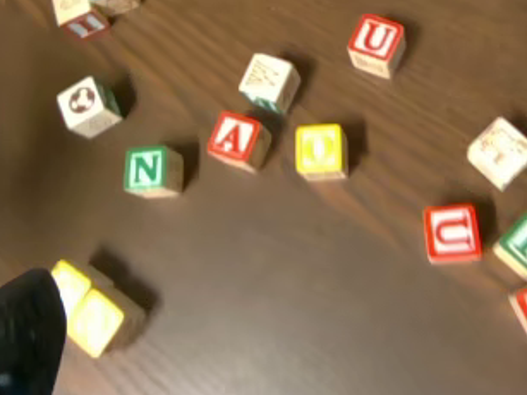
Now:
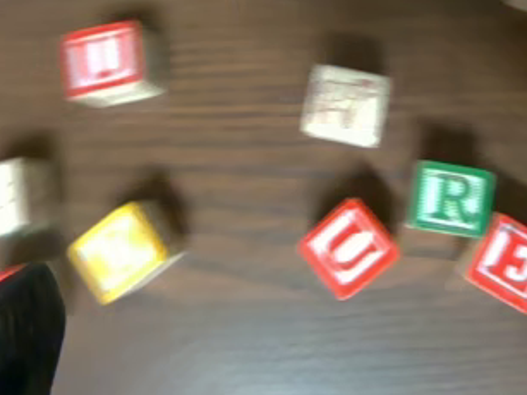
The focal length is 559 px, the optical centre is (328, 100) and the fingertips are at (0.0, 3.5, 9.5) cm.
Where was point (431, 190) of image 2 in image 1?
[525, 231]
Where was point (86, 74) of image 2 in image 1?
[361, 40]
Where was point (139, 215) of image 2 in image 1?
[341, 137]
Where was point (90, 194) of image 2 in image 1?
[313, 109]
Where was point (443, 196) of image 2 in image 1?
out of view
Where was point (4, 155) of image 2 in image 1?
[281, 58]
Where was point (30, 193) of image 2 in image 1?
[286, 87]
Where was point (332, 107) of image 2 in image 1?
[495, 144]
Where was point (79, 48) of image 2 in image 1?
[367, 25]
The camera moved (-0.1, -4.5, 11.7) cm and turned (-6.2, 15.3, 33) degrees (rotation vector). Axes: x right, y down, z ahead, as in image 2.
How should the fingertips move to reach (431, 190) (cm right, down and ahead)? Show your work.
In image 1: (525, 231)
Lens distortion: small
Corrected for the turn = (525, 231) rotated by (6.2, -15.3, -33) degrees = (394, 87)
Parallax in y = 87 - 190 = -103 px
Pixels from centre = 87 - 100 = -13 px
Depth = (focal length * move down - pixels from centre * move ahead) / parallax = (559 * (-4.5) - (-13) * 11.7) / (-103) = (-2515.5 - (-152.1)) / (-103) = -2363.4 / (-103) = 22.9 cm
Right of the camera = (x - centre x) * depth / focal length = (431 - 328) * 22.9 / 559 = 4.2 cm
Down from the camera = (y - centre y) * depth / focal length = (190 - 100) * 22.9 / 559 = 3.7 cm
From the fingertips = (right, down, depth) - fingertips = (4.2, 3.7, 22.9) - (0.0, 3.5, 9.5) = (4.2, 0.2, 13.4) cm
Between the fingers? no
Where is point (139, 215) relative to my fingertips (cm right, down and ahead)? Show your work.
In image 1: (341, 137)
Lens distortion: small
Corrected for the turn = (341, 137) rotated by (6.2, -15.3, -33) degrees = (199, 109)
Parallax in y = 109 - 215 = -106 px
Pixels from centre = 109 - 100 = 9 px
Depth = (focal length * move down - pixels from centre * move ahead) / parallax = (559 * (-4.5) - 9 * 11.7) / (-106) = (-2515.5 - 105.3) / (-106) = -2620.8 / (-106) = 24.7 cm
Right of the camera = (x - centre x) * depth / focal length = (139 - 328) * 24.7 / 559 = -8.4 cm
Down from the camera = (y - centre y) * depth / focal length = (215 - 100) * 24.7 / 559 = 5.1 cm
From the fingertips = (right, down, depth) - fingertips = (-8.4, 5.1, 24.7) - (0.0, 3.5, 9.5) = (-8.4, 1.6, 15.2) cm
Between the fingers? no
